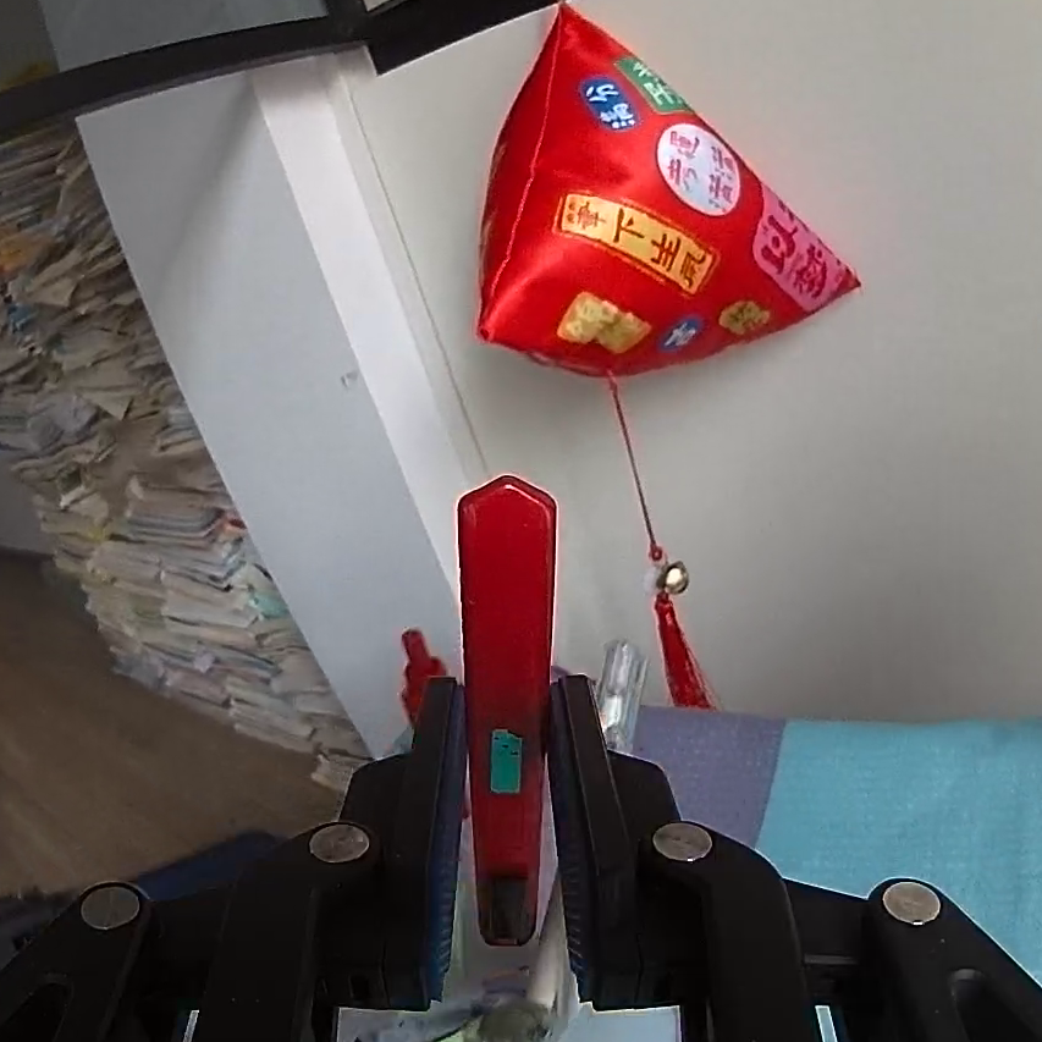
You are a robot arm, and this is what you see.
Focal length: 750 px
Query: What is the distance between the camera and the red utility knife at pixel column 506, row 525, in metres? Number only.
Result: 0.103
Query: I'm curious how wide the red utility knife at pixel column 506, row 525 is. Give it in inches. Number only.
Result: 0.5
